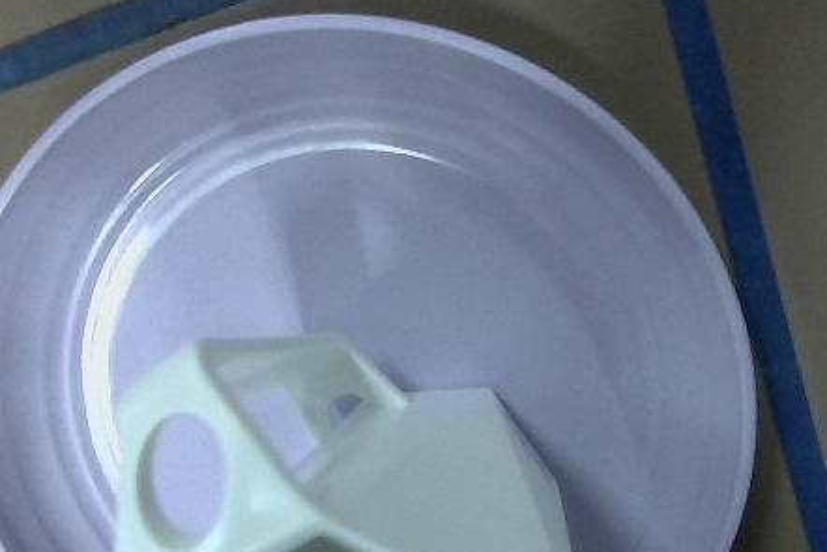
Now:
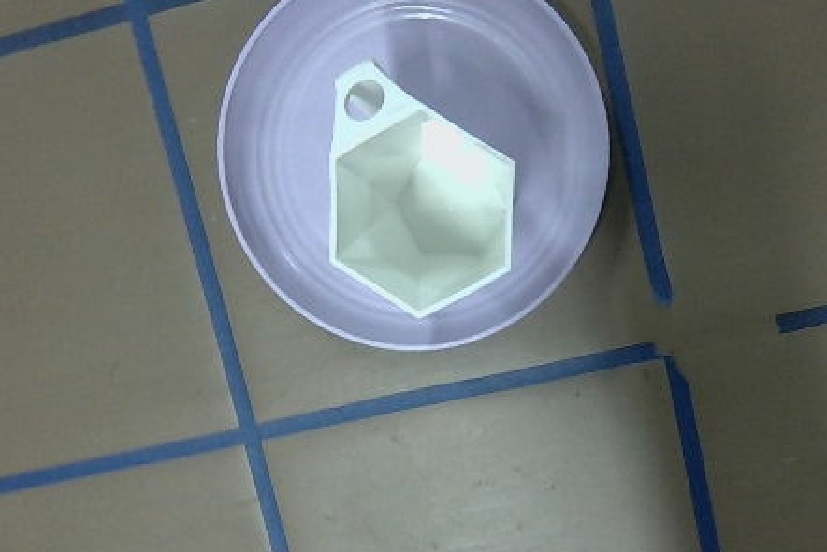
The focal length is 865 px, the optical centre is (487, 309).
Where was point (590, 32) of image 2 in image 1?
[682, 134]
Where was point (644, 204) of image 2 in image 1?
[802, 448]
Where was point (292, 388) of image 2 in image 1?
out of view
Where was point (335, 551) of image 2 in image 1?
out of view
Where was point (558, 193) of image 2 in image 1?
[642, 455]
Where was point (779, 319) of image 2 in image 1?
out of view
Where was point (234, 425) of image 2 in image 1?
out of view
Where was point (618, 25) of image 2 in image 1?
[737, 116]
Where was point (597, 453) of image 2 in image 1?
out of view
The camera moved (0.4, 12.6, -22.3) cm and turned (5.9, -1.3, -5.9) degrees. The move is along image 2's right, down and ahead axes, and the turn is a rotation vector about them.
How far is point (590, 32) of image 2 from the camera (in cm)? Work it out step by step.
In image 1: (682, 134)
Lens distortion: small
Corrected for the turn = (682, 134) rotated by (-5.9, 1.3, 5.9) degrees = (712, 246)
Parallax in y = 246 - 32 = 214 px
Pixels from centre = 246 - 309 = -63 px
Depth = (focal length * move down - pixels from centre * move ahead) / parallax = (865 * 12.6 - (-63) * (-22.3)) / 214 = (10899 - 1404.9) / 214 = 9494.1 / 214 = 44.4 cm
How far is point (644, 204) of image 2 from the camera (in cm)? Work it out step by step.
In image 1: (802, 448)
Lens distortion: small
Corrected for the turn = (802, 448) rotated by (-5.9, 1.3, 5.9) degrees = (811, 577)
Parallax in y = 577 - 204 = 373 px
Pixels from centre = 577 - 309 = 268 px
Depth = (focal length * move down - pixels from centre * move ahead) / parallax = (865 * 12.6 - 268 * (-22.3)) / 373 = (10899 - (-5976.4)) / 373 = 16875.4 / 373 = 45.2 cm
